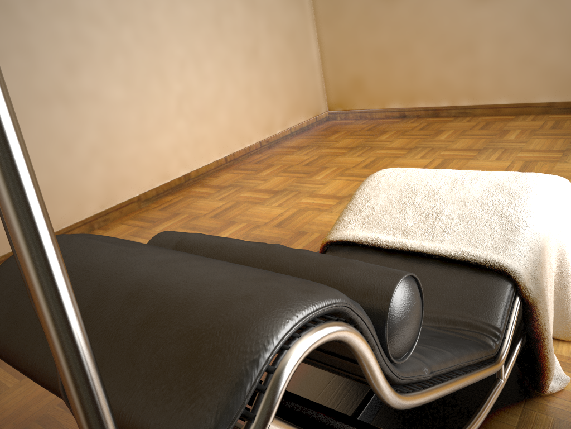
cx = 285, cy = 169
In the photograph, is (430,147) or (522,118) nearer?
(430,147)

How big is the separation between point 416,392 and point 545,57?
398cm

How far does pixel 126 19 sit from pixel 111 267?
3.09 m

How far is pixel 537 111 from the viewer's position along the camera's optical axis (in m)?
4.16

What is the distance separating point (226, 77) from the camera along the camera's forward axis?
418 centimetres

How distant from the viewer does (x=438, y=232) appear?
1399 mm

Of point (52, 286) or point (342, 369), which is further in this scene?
point (342, 369)

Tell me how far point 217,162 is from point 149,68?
3.15ft

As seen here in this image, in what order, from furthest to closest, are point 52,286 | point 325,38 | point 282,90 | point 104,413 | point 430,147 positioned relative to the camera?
point 325,38, point 282,90, point 430,147, point 104,413, point 52,286

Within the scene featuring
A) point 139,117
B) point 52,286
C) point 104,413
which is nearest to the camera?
point 52,286

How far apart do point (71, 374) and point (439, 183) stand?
140 centimetres

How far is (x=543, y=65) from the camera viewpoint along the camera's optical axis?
4.03 meters

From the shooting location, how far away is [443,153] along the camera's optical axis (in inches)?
140

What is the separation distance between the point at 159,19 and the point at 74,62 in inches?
30.5

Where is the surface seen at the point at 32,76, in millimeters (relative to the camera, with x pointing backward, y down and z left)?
(-2914, -551, 1496)

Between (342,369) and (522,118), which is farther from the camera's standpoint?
(522,118)

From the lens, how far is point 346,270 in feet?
2.43

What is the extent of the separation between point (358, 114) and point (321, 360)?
15.2 feet

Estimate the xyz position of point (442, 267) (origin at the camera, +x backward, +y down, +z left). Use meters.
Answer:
(-1.32, 0.26, -0.42)

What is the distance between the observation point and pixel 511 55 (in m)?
4.15

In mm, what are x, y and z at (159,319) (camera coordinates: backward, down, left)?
(-538, 163, 138)

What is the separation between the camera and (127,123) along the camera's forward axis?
11.3ft

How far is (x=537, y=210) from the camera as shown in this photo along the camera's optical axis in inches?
53.0
